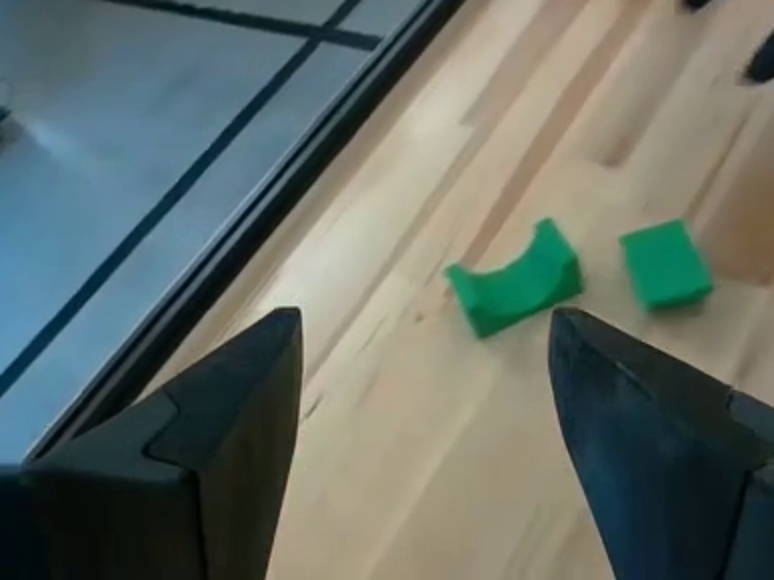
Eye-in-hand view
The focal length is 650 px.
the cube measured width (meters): 0.032
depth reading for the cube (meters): 0.295
